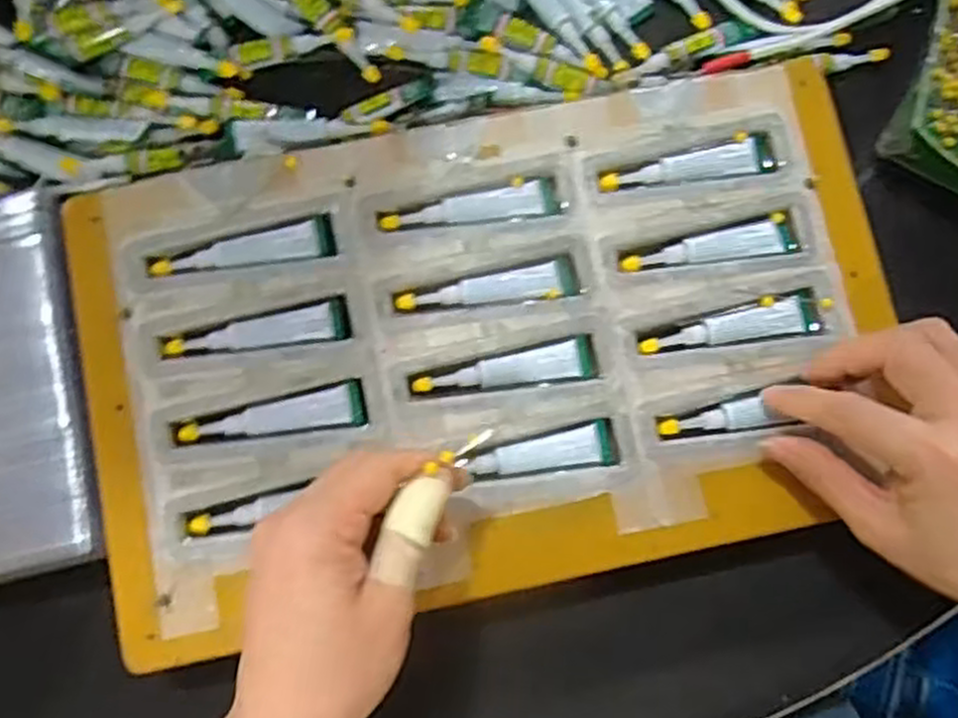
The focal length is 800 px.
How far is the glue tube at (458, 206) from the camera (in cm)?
39.6
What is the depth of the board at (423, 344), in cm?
38.2
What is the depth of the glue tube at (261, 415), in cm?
37.6
